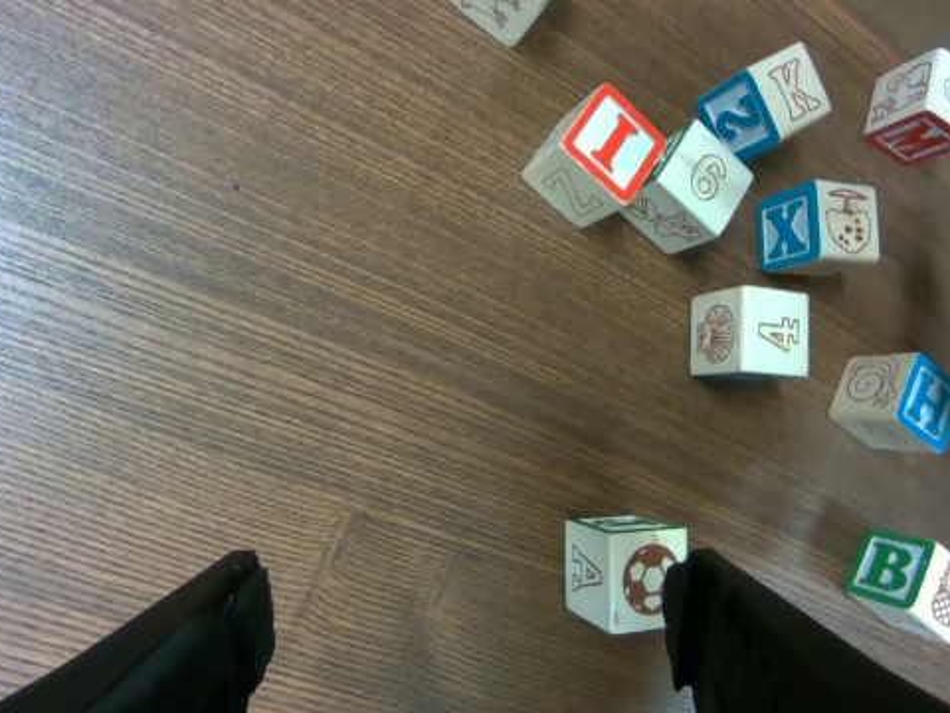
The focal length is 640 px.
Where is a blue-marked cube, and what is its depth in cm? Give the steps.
Position in the image: (897, 399)
Endpoints: (894, 447), (900, 355)
Apparent size = √((900 - 894)² + (447 - 355)²) = 92 px
Physical size ≈ 3.7 cm
Depth = focal length · physical size / apparent size = 640 · 3.7 / 92 = 25.7 cm
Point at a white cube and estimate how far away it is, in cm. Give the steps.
Position in the image: (751, 319)
Endpoints: (750, 288), (750, 377)
Apparent size = 377 - 288 = 89 px
Physical size ≈ 3.1 cm
Depth = focal length · physical size / apparent size = 640 · 3.1 / 89 = 22.3 cm
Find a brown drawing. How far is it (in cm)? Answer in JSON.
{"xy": [909, 82], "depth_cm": 27.0}
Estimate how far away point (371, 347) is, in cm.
20.4
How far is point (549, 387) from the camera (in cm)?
22.4
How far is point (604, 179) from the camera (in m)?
0.20
